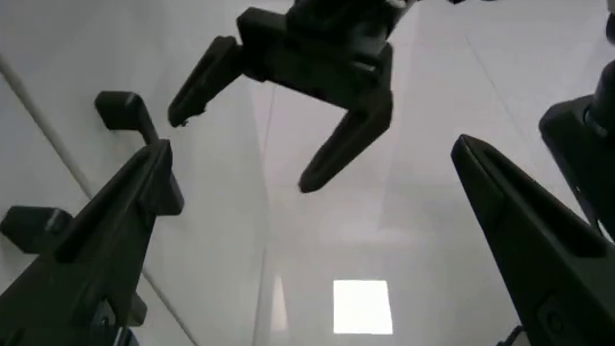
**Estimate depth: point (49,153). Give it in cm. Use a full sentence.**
In camera coordinates, point (49,153) has a depth of 17.0 centimetres.

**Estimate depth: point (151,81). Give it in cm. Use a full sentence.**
In camera coordinates, point (151,81) has a depth of 26.6 centimetres.

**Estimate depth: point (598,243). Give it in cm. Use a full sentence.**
In camera coordinates, point (598,243) has a depth of 8.6 centimetres.

